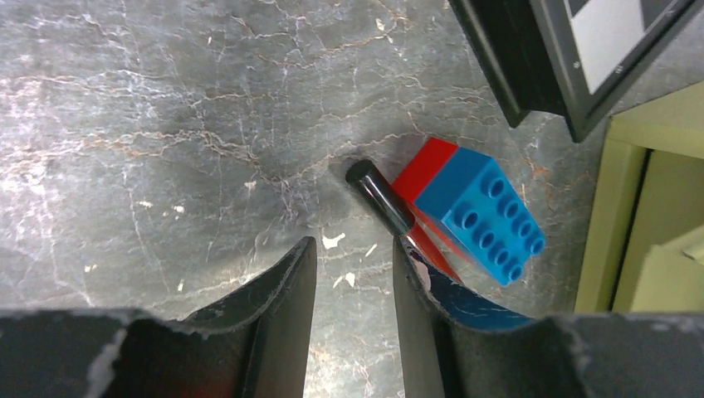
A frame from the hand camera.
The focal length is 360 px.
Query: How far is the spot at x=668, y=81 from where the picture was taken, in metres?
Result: 0.243 m
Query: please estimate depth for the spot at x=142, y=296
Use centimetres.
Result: 13.3 cm
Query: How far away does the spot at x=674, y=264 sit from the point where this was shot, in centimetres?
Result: 14.0 cm
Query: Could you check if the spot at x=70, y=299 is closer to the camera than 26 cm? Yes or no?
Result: yes
